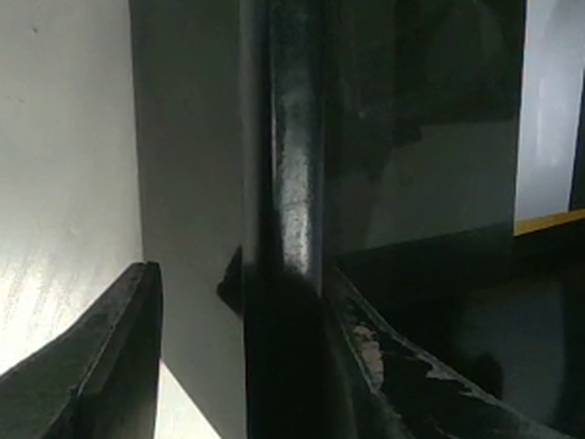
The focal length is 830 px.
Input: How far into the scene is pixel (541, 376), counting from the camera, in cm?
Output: 18.3
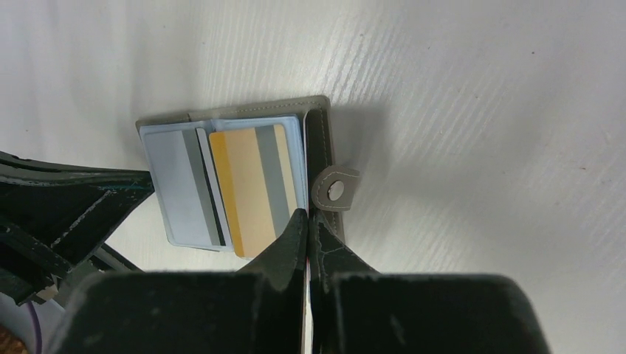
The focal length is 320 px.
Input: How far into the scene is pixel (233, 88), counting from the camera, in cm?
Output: 19.5
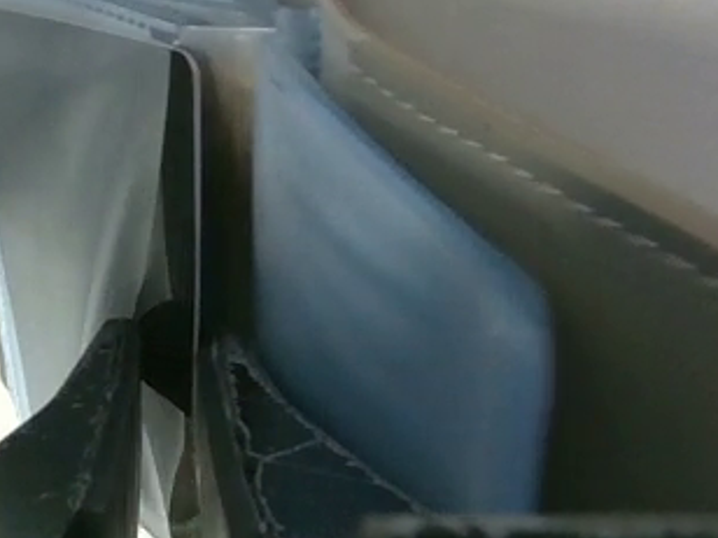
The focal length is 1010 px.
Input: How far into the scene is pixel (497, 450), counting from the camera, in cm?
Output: 12.4
